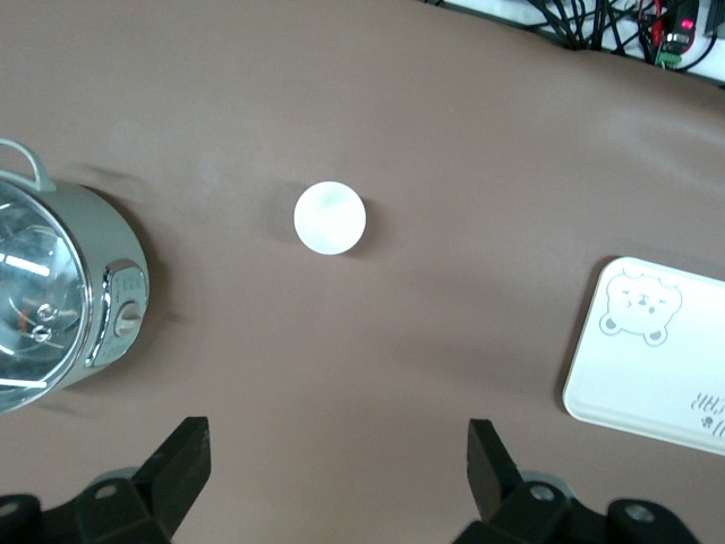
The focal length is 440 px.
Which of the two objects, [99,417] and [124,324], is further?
[99,417]

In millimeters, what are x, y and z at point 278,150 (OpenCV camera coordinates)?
(-110, -158, 547)

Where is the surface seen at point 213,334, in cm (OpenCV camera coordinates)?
(-19.9, 7.5, 57.0)

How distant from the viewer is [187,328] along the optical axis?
569mm

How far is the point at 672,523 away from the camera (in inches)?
3.67

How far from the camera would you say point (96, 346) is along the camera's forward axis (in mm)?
459

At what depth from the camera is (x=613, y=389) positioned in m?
0.579

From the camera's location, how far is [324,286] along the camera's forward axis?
1.855 ft

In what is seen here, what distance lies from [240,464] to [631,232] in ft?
1.961

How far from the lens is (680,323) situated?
1.876 ft

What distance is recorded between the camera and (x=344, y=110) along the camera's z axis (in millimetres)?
542

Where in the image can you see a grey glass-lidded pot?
(56, 305)

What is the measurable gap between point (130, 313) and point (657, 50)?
702 mm

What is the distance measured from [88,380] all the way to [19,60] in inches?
15.98

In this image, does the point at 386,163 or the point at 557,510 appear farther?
the point at 386,163

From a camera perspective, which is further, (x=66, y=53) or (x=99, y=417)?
(x=99, y=417)

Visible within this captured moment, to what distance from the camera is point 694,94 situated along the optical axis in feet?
1.785

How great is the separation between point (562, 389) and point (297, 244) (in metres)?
0.399
